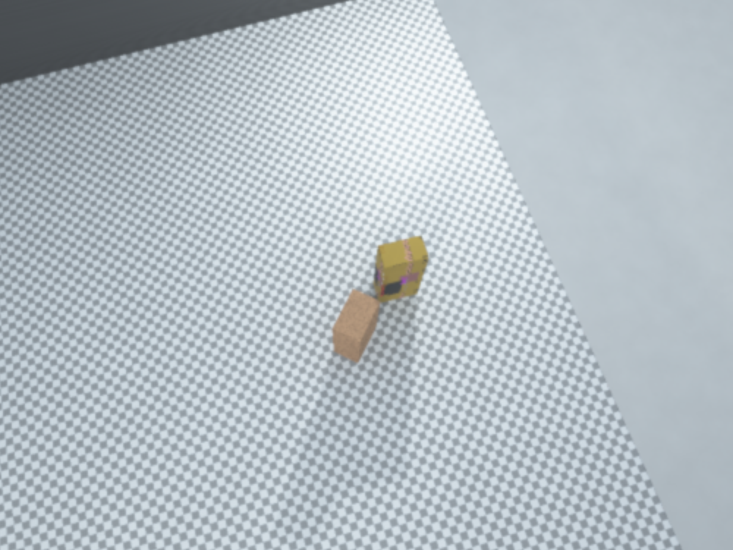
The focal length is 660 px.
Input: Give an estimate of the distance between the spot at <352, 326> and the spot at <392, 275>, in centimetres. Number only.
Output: 9.5
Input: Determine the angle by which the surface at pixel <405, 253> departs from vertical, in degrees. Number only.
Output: 90
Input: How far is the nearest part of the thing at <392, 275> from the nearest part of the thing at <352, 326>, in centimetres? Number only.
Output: 3.6
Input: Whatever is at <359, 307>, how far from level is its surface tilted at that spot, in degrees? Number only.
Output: 0
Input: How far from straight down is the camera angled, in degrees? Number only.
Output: 20
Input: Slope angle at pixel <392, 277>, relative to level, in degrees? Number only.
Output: 90
